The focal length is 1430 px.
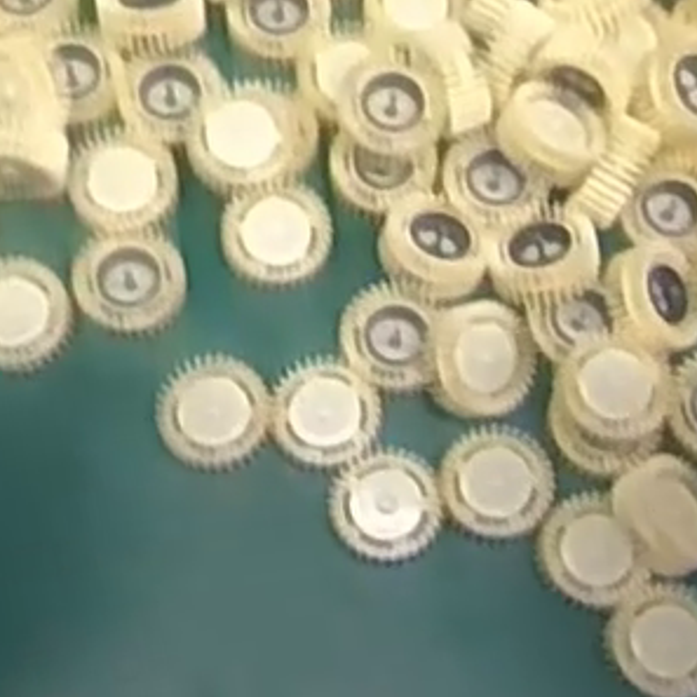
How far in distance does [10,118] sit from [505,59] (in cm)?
14.4

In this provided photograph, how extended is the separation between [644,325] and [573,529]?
0.061m

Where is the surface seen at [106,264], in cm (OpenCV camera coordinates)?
(-6.8, -2.4, 40.4)

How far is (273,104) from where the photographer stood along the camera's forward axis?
41.1 cm

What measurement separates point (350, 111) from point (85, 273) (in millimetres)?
89

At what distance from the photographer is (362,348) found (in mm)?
407

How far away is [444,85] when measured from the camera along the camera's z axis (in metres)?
0.418

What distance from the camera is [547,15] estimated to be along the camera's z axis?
433 millimetres

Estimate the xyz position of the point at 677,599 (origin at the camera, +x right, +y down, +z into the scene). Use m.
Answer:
(0.089, 0.068, 0.389)

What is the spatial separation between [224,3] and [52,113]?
0.065 metres

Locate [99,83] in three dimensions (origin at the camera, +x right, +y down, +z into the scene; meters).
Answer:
(-0.073, -0.077, 0.422)

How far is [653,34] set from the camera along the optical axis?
44.2cm

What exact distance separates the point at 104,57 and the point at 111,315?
0.259ft

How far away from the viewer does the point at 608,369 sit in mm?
396

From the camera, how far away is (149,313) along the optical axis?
1.319ft

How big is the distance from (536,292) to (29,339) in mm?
143

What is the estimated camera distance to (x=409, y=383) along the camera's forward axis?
404 millimetres

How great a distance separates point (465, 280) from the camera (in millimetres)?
411
